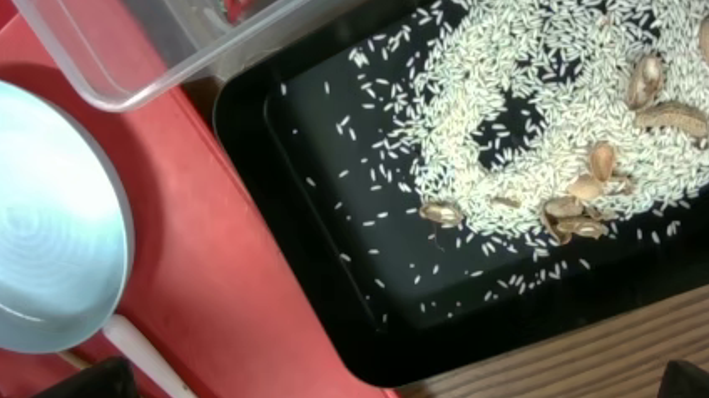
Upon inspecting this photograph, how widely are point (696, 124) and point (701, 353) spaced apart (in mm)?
130

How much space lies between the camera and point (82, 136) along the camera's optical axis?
1.077ft

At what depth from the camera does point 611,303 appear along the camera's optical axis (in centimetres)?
27.6

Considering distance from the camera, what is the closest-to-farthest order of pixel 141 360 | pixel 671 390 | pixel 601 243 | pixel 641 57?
pixel 671 390, pixel 641 57, pixel 601 243, pixel 141 360

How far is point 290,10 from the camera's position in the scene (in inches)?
7.66

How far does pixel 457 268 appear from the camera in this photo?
31.0cm

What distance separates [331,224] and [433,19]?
0.13 meters

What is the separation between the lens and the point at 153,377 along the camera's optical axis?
379 mm

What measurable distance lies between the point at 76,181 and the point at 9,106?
0.06 metres

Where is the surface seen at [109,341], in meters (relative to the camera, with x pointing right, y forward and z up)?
(-0.169, 0.391, -0.099)

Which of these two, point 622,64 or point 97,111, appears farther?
point 97,111

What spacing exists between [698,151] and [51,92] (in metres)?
0.37

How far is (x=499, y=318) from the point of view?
1.001 ft

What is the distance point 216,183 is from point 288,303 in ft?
0.28

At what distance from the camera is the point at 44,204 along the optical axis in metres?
0.37

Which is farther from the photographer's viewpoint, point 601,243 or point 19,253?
point 19,253

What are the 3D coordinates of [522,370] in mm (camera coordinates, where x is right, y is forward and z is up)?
(101, 319, -103)

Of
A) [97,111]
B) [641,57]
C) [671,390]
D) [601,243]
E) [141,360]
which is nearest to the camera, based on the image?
[671,390]

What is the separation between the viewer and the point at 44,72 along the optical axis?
34.3 centimetres

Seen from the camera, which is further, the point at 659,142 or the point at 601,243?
the point at 601,243

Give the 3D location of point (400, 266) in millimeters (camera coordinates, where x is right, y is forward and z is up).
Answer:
(28, 319, -40)

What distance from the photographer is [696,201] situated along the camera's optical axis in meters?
0.27

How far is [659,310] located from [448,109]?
0.528 feet
